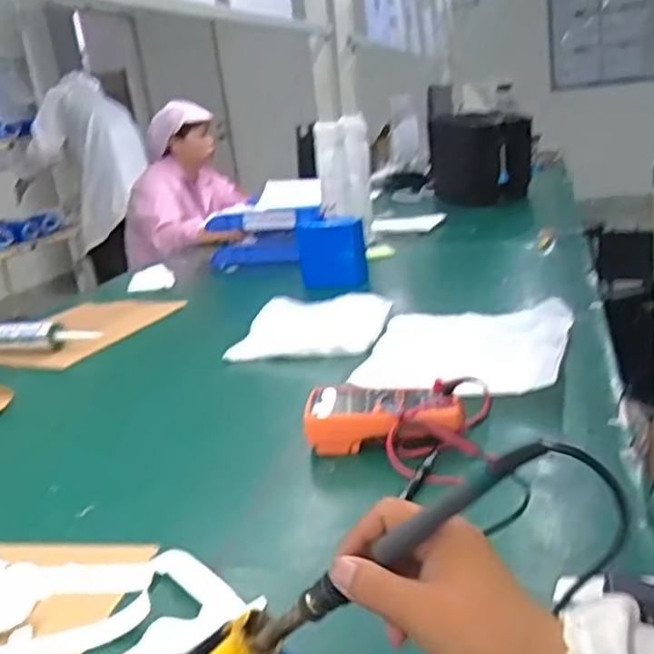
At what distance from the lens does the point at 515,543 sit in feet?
2.128

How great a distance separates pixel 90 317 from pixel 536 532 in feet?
3.287

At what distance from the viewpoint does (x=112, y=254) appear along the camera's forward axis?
274.7 cm

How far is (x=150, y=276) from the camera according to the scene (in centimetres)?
167.6

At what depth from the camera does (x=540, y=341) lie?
1.005 meters

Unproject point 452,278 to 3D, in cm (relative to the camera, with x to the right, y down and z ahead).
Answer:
(28.4, -11.0, 157.8)

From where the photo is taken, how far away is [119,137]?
2585 millimetres

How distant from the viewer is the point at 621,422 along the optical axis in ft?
2.662

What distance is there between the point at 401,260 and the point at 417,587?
1343mm

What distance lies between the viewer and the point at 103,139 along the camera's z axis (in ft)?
8.509

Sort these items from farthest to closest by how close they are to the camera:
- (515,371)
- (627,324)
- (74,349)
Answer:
(627,324), (74,349), (515,371)

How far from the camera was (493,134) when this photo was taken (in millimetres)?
2065

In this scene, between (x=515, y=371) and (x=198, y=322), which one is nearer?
(x=515, y=371)

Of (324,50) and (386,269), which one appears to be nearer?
(324,50)

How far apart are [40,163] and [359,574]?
2549 millimetres

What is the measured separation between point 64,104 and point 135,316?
149.9 centimetres

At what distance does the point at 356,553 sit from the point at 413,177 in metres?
2.362

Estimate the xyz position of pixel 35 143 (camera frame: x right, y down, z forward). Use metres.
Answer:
(-1.059, -0.671, 2.632)

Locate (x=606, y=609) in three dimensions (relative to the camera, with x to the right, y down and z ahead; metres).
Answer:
(0.153, 0.154, 0.385)

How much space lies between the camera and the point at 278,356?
1.138 metres

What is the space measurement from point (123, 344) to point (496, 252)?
33.60 inches

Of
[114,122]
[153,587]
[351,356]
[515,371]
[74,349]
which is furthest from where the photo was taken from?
[114,122]
